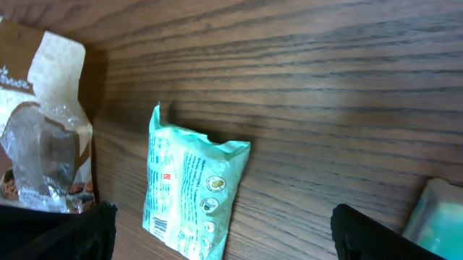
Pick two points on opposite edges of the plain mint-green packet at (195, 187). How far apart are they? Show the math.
True span: about 6.8 cm
Endpoints: (147, 175), (234, 198)
Apparent span = sqrt((234 - 147)^2 + (198 - 175)^2) = 90 px
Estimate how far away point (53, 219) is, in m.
0.14
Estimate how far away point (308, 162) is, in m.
0.15
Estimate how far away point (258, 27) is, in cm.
14.4
